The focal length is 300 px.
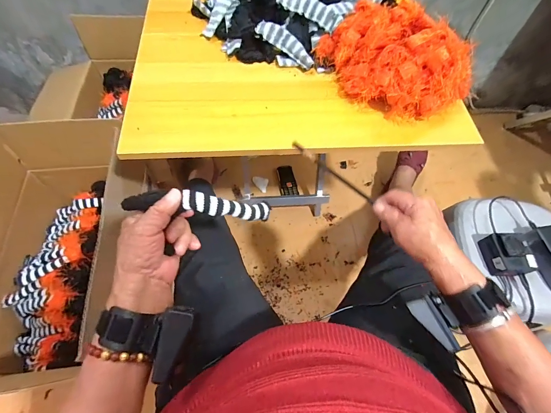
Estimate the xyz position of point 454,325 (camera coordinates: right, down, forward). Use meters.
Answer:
(0.198, 0.131, 0.327)

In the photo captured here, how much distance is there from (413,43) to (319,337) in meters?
0.457

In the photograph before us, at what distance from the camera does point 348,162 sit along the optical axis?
105.9cm

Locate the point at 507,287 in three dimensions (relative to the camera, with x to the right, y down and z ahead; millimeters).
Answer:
(455, 158, 578)

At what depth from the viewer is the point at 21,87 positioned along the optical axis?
0.926 meters

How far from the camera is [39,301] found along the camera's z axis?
63.6 centimetres

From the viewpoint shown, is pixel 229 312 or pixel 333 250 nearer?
pixel 229 312

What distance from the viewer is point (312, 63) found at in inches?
21.01

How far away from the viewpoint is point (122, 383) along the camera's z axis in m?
0.266

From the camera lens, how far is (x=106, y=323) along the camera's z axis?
27.5 centimetres

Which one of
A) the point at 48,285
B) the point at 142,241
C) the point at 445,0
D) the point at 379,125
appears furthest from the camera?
the point at 445,0

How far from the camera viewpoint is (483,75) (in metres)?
1.015

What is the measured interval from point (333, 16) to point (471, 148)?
0.812 meters

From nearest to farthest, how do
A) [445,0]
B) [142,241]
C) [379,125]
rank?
[142,241], [379,125], [445,0]

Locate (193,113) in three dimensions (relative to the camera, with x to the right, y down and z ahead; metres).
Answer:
(-0.136, -0.153, 0.490)

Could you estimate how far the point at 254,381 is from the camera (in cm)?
28.1

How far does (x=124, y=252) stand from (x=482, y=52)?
3.882 feet

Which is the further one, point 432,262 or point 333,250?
point 333,250

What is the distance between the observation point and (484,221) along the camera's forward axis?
24.94 inches

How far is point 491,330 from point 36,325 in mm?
821

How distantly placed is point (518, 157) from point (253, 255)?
1.015 m

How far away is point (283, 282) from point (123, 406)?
0.611 meters

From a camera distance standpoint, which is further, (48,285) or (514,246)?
(48,285)
